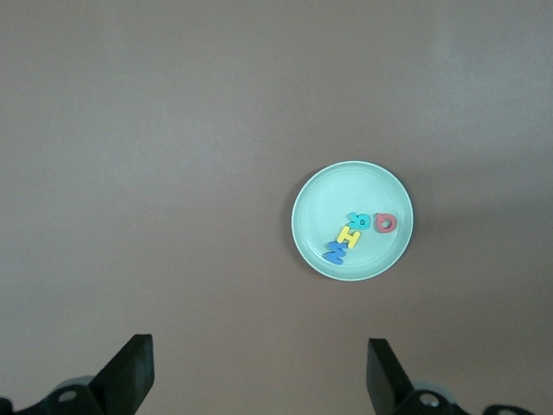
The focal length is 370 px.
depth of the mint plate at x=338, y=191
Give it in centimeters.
61.2 centimeters.
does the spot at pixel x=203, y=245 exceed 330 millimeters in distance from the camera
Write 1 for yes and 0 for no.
1
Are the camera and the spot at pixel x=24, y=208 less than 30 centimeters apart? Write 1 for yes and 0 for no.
0
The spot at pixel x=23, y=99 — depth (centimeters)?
61.9 centimeters.
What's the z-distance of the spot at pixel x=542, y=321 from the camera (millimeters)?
629 millimeters.
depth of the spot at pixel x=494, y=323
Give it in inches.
24.9 inches.
